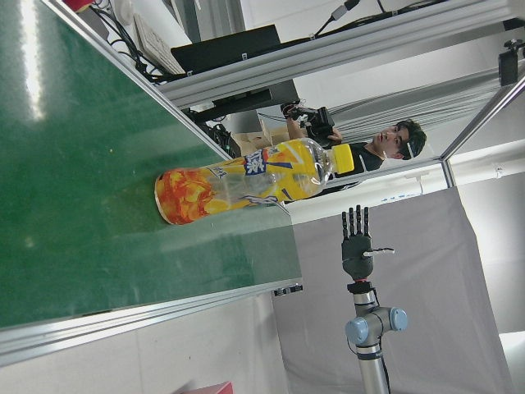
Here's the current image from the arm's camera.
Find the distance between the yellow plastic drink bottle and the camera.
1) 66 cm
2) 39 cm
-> 2)
